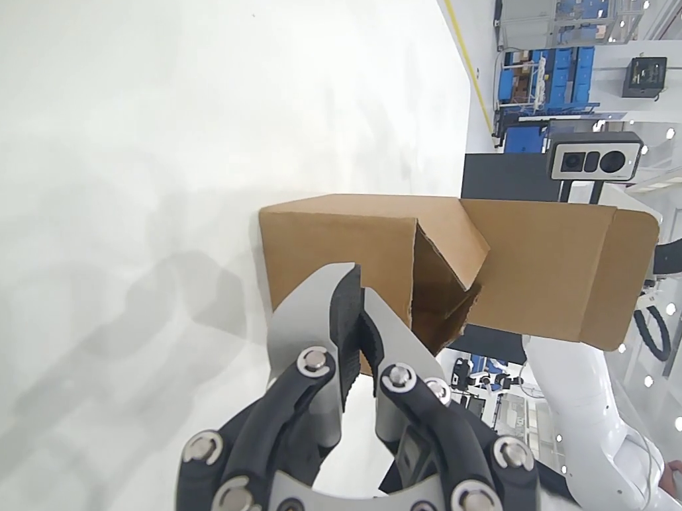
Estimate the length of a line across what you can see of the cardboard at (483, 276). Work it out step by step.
Physical size ≈ 19.4 cm
Opposite edges: (266, 267), (642, 283)
Apparent size = √((642 - 266)² + (283 - 267)²) = 376 px
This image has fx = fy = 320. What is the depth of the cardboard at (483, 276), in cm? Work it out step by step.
Distance from the camera = focal length × physical size / apparent size = 320 × 19.4 / 376 = 16.5 cm
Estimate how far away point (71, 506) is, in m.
0.10
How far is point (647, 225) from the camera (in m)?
0.14
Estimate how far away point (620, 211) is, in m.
0.15
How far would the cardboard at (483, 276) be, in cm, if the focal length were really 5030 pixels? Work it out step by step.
Distance from the camera = focal length × physical size / apparent size = 5030 × 19.4 / 376 = 259.5 cm
